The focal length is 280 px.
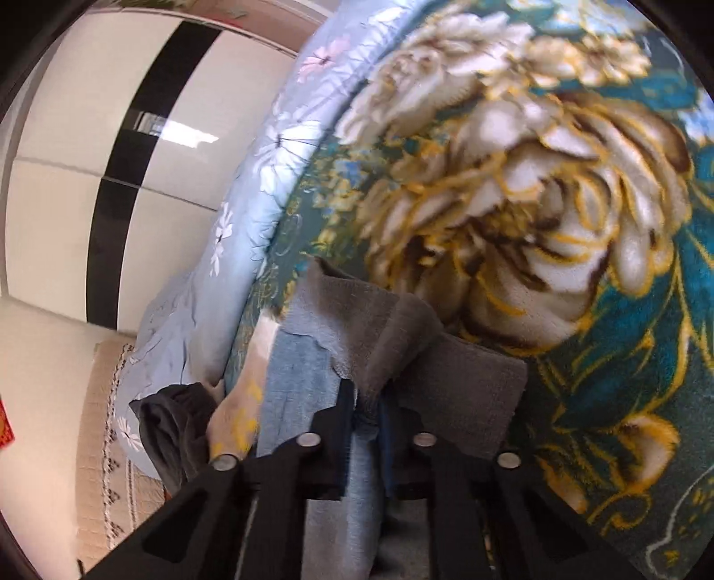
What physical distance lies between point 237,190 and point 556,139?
0.549 m

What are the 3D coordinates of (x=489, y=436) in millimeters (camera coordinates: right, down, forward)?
(55, 53, 100)

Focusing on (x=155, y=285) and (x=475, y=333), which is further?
(x=155, y=285)

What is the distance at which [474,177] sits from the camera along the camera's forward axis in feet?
0.461

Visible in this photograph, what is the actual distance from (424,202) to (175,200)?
160.3 cm

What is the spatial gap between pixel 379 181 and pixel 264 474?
225mm

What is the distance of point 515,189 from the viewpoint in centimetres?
11.8

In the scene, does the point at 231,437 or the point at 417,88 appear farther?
the point at 231,437

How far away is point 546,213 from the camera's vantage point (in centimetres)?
10.3

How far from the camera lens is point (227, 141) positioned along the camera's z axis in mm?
1140

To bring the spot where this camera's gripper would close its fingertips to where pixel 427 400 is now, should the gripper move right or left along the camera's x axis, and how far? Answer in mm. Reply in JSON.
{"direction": "right", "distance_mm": 30}

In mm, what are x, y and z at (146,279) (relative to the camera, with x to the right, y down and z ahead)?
(-1380, -218, 1347)

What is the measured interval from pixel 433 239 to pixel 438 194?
3.3 cm

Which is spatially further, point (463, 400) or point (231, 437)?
point (231, 437)

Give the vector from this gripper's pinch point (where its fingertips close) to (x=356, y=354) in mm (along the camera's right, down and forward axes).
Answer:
(-4, -16, 4)

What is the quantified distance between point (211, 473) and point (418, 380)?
9.6cm

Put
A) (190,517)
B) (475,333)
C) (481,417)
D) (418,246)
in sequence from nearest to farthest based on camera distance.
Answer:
(190,517) → (481,417) → (475,333) → (418,246)

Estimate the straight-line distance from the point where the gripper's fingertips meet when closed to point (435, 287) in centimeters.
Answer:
6.8

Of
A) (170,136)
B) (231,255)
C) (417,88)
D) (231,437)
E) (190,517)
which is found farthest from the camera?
(170,136)

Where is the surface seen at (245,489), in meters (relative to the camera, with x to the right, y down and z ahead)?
(-0.034, 0.053, 0.064)

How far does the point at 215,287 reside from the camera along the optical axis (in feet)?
1.632

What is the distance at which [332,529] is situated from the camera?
12.9 cm

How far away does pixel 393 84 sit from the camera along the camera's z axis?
0.237m

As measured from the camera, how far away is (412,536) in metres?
0.111

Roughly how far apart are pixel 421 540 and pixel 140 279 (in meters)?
1.922

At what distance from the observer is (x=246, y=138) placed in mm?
1182

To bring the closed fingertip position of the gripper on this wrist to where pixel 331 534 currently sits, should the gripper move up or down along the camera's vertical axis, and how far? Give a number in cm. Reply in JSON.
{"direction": "down", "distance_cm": 10.1}
